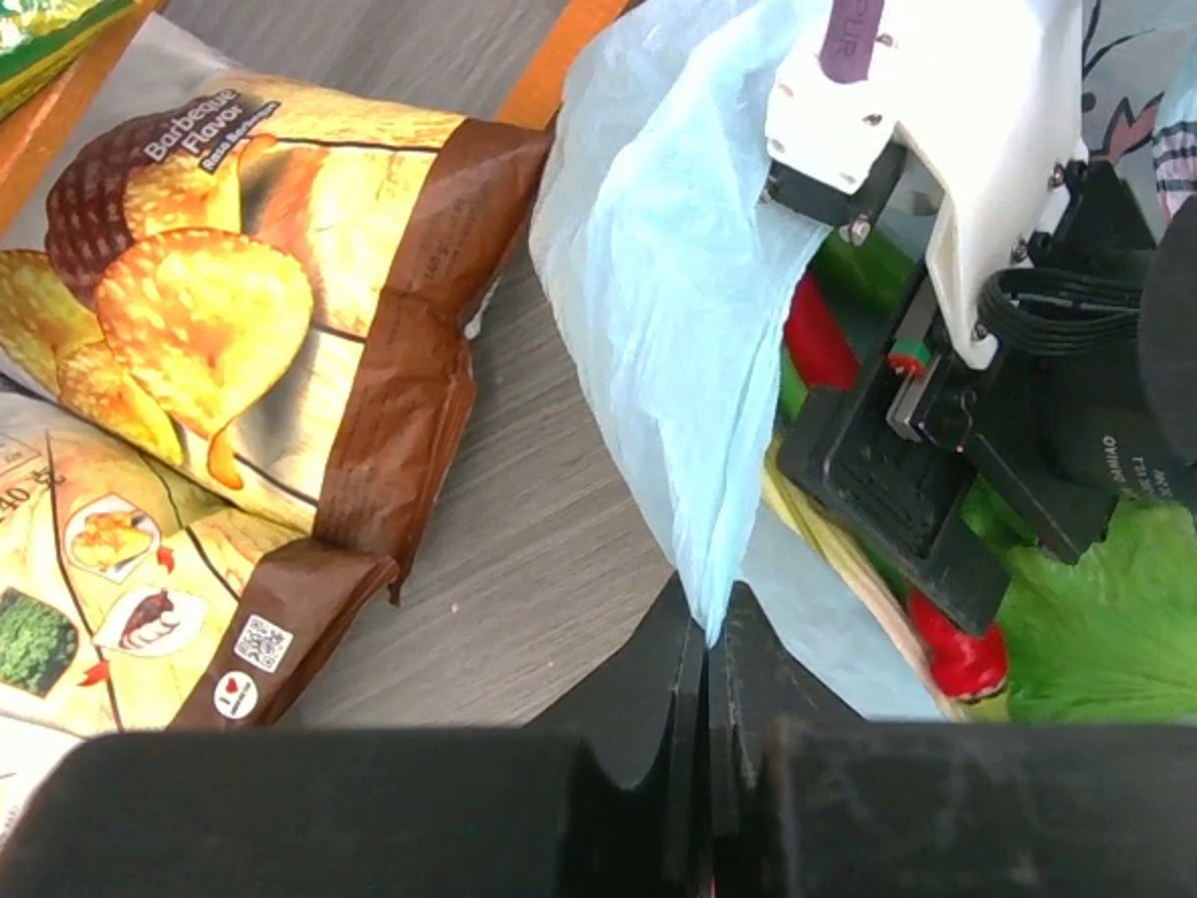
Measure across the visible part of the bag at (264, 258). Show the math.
Real size: about 13.8 cm
Endpoints: (172, 463), (339, 93)
Size in the image = sqrt((339 - 172)^2 + (463 - 93)^2) = 406 px
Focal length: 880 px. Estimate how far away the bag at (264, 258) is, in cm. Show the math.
Depth = focal length * real size / size in the image = 880 * 13.8 / 406 = 29.9 cm
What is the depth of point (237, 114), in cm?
28.0
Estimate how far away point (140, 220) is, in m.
0.266
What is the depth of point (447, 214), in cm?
27.8
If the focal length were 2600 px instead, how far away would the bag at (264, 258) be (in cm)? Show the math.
Depth = focal length * real size / size in the image = 2600 * 13.8 / 406 = 88.4 cm
